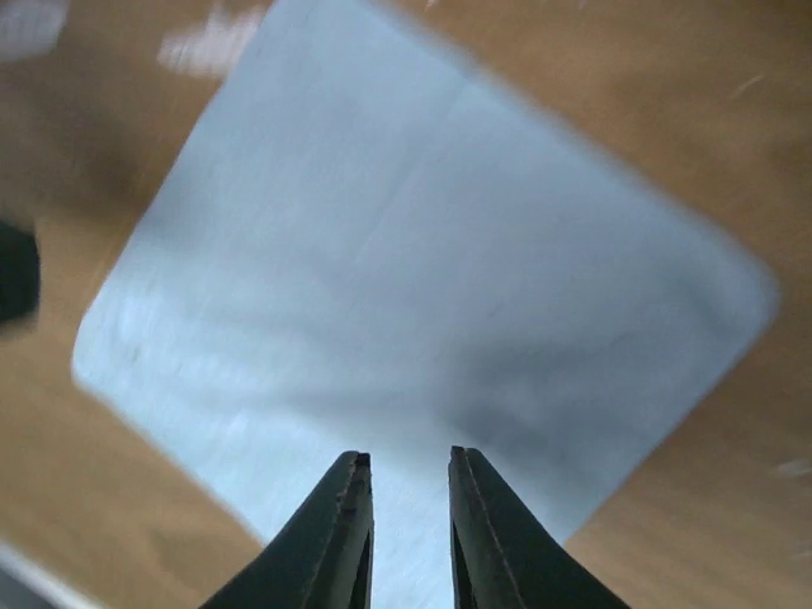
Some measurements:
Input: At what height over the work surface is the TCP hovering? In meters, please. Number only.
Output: 0.03
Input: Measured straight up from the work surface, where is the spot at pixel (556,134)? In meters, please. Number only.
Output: 0.00
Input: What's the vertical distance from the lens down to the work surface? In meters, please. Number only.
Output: 0.12
